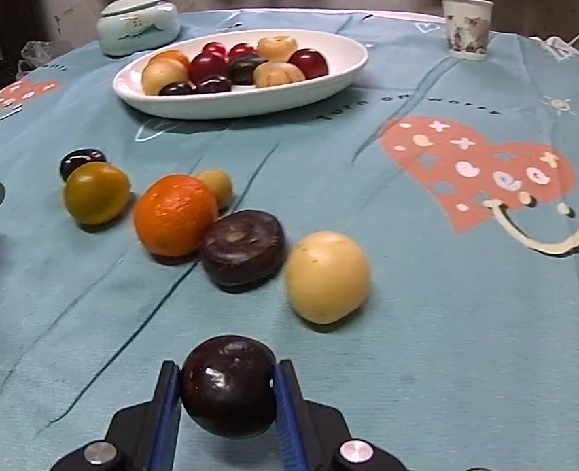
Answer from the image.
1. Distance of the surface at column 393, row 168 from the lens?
Approximately 268 mm
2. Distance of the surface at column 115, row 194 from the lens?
Approximately 233 mm
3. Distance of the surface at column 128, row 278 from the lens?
Approximately 201 mm
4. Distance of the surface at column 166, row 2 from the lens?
Approximately 578 mm
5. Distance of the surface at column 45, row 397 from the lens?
Approximately 144 mm
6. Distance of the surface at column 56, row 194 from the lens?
Approximately 270 mm
